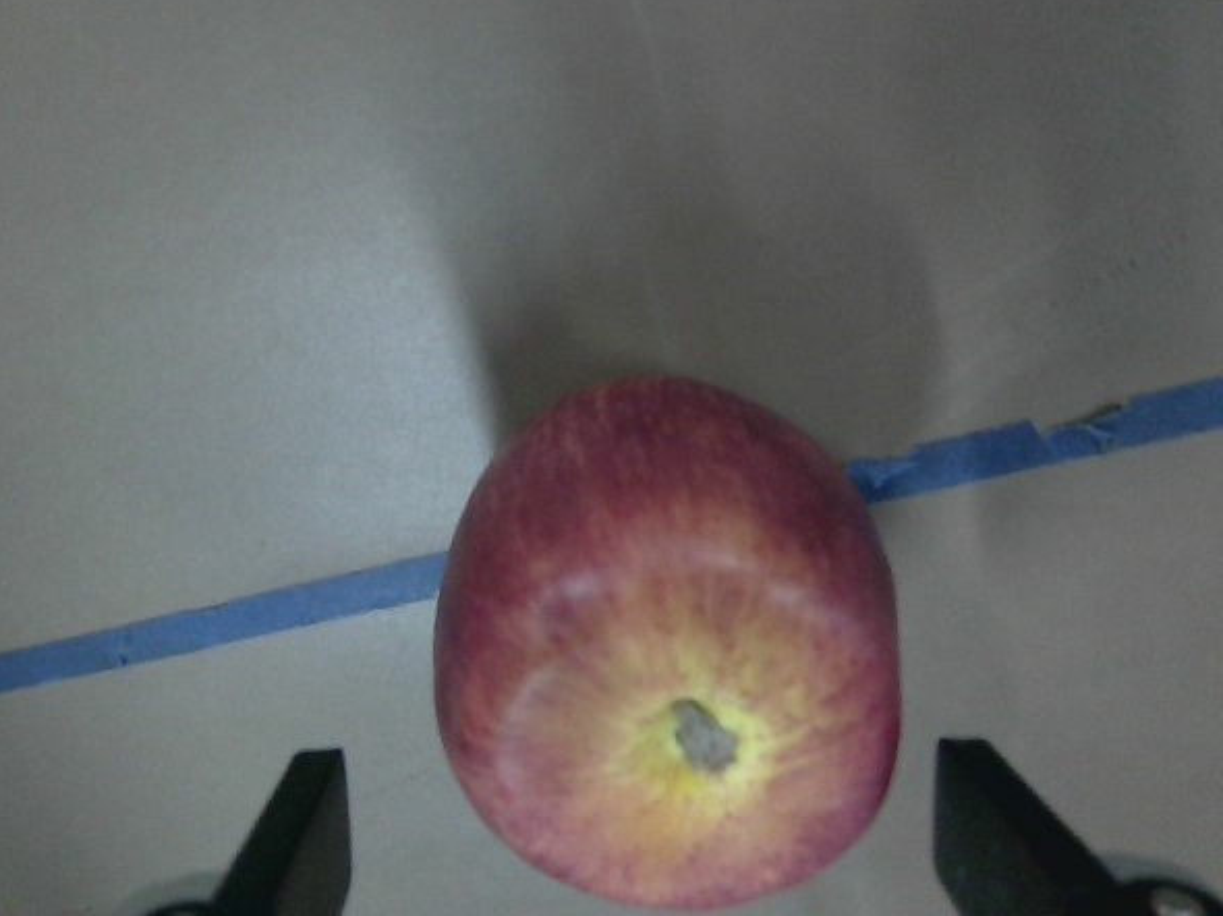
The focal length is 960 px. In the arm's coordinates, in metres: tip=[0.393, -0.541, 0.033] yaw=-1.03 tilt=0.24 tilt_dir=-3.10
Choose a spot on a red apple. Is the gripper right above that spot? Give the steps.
Red apple: at (668, 689)
Spot straight below the gripper: (634, 765)
Gap right in the image ~ 0.005 m
Gap up in the image ~ 0.032 m
Image right, in the arm's axes = (cos(yaw), sin(yaw)) = (cos(-1.03), sin(-1.03)) = (0.515, -0.857)
Image up, in the arm's axes = (-sin(yaw), cos(yaw)) = (0.857, 0.515)
Move = gap right * image right + gap up * image up = 0.005 * (0.515, -0.857) + 0.032 * (0.857, 0.515) = (0.030, 0.012) m
Goal = tip + move = (0.393, -0.541) + (0.030, 0.012) = (0.423, -0.529) m
Length of the move = sqrt(0.030**2 + 0.012**2) = 0.032 m
Lined up (within 0.02 m)? 0.032 >= 0.02, so no
